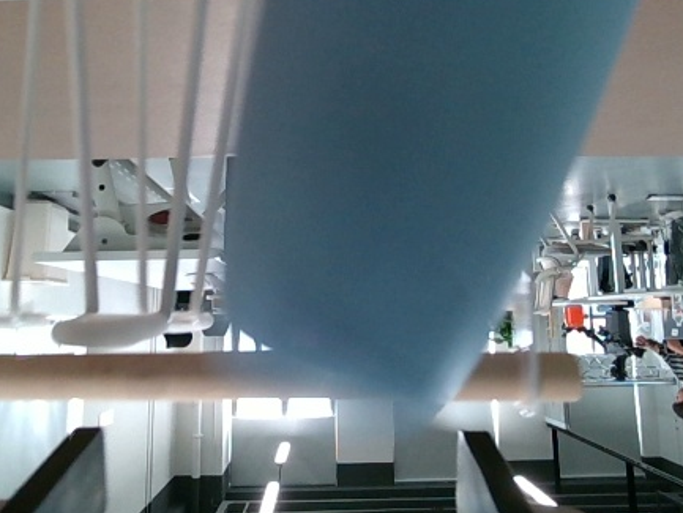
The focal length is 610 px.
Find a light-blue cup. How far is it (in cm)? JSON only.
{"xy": [445, 109], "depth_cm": 14.4}
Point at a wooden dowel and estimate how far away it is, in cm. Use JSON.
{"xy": [19, 374], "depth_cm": 17.2}
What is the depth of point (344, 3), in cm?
14.5
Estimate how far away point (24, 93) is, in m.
0.396
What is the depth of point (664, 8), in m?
0.308
